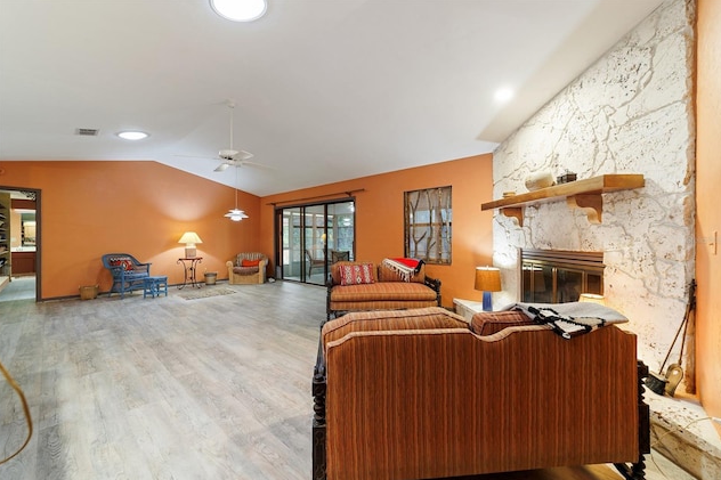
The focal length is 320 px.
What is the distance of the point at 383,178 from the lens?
595 cm

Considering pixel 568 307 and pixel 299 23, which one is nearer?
pixel 568 307

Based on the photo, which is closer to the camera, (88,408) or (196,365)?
(88,408)

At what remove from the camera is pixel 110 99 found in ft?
10.9

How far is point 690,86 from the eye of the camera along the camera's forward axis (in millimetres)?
1847

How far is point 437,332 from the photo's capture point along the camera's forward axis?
1.38 metres

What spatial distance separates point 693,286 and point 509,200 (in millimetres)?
1623

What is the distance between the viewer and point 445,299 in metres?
5.10

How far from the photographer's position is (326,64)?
2.86 m

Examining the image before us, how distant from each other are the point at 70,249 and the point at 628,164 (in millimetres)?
8500

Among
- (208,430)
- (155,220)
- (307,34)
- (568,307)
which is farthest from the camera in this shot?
(155,220)

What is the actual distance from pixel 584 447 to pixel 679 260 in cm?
131

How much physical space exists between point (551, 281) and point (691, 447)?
1.79 m

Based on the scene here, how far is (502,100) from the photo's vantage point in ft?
10.4

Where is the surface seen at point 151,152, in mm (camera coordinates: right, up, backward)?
(-3987, 1671, -6087)

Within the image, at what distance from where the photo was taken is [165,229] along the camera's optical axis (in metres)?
7.38

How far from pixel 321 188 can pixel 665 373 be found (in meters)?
6.32

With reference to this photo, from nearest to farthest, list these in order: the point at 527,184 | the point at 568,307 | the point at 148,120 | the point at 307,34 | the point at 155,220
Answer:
1. the point at 568,307
2. the point at 307,34
3. the point at 527,184
4. the point at 148,120
5. the point at 155,220

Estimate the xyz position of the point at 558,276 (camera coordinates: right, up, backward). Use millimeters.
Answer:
(1963, -363, -3153)

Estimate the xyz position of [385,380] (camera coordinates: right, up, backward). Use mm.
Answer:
(103, -587, -1333)

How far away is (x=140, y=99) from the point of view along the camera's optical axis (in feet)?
11.2

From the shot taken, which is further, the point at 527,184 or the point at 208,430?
the point at 527,184

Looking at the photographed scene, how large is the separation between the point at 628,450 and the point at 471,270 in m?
3.33
